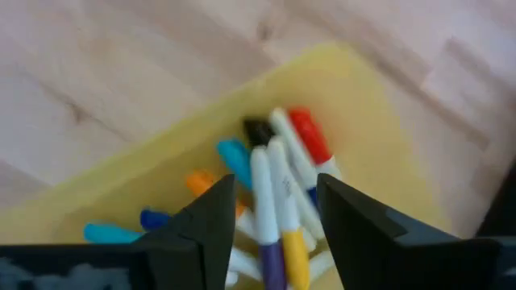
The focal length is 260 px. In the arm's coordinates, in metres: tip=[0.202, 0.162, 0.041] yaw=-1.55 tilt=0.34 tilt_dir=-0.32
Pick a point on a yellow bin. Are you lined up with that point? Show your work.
Yellow bin: at (326, 81)
Spot straight below the gripper: (267, 176)
Offset right in the picture ≈ 0.043 m
Offset up in the picture ≈ 0.057 m
Picture right, in the arm's axes = (cos(yaw), sin(yaw)) = (cos(-1.55), sin(-1.55)) = (0.021, -1.000)
Picture up, in the arm's axes = (-sin(yaw), cos(yaw)) = (1.000, 0.021)
Move = offset right × picture right + offset up × picture up = 0.043 × (0.021, -1.000) + 0.057 × (1.000, 0.021) = (0.058, -0.042) m
Goal = tip + move = (0.202, 0.162) + (0.058, -0.042) = (0.260, 0.120) m
Length of the move = √(0.058² + (-0.042)²) = 0.072 m
Lined up (within 0.02 m)? 0.072 ≥ 0.02, so no
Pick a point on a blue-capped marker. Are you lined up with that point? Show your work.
Blue-capped marker: at (234, 152)
Spot straight below the gripper: (267, 176)
Offset right in the picture ≈ -0.019 m
Offset up in the picture ≈ 0.012 m
Picture right, in the arm's axes = (cos(yaw), sin(yaw)) = (cos(-1.55), sin(-1.55)) = (0.021, -1.000)
Picture up, in the arm's axes = (-sin(yaw), cos(yaw)) = (1.000, 0.021)
Move = offset right × picture right + offset up × picture up = -0.019 × (0.021, -1.000) + 0.012 × (1.000, 0.021) = (0.012, 0.019) m
Goal = tip + move = (0.202, 0.162) + (0.012, 0.019) = (0.214, 0.181) m
Length of the move = √(0.012² + 0.019²) = 0.022 m
Lined up (within 0.02 m)? 0.022 ≥ 0.02, so no
